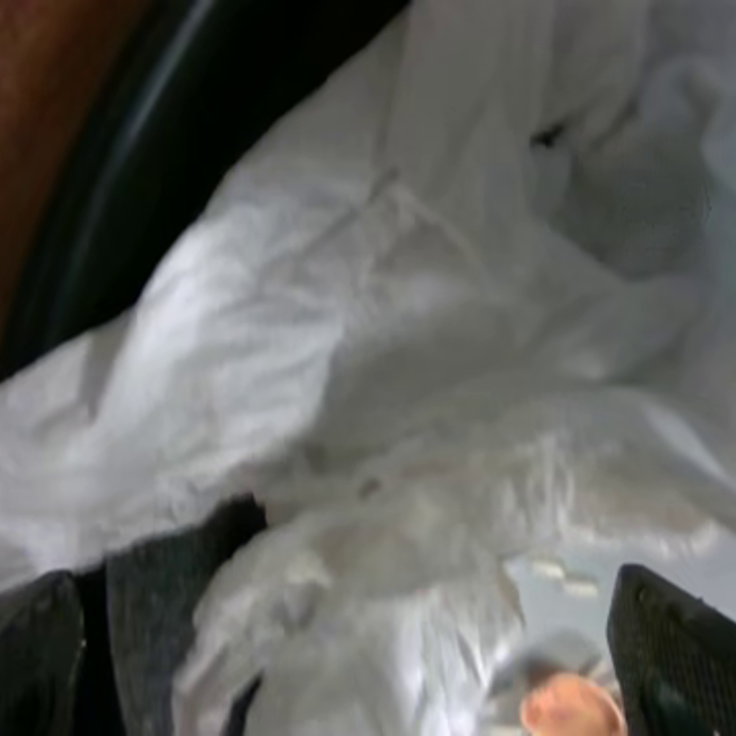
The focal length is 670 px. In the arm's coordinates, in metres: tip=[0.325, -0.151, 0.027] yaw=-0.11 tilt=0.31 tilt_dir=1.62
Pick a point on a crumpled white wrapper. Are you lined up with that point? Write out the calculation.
Crumpled white wrapper: pixel (473, 350)
Where the gripper would land: (346, 592)
Error right in the image ≈ 0.019 m
Error up in the image ≈ 0.034 m
Image right, in the arm's axes = (cos(yaw), sin(yaw)) = (cos(-0.11), sin(-0.11)) = (0.994, -0.110)
Image up, in the arm's axes = (-sin(yaw), cos(yaw)) = (0.110, 0.994)
Move = error right × image right + error up × image up = 0.019 × (0.994, -0.110) + 0.034 × (0.110, 0.994) = (0.023, 0.032) m
Target = tip + move = (0.325, -0.151) + (0.023, 0.032) = (0.348, -0.119) m
Distance to move = √(0.023² + 0.032²) = 0.039 m
Lined up (within 0.02 m)? 0.039 ≥ 0.02, so no
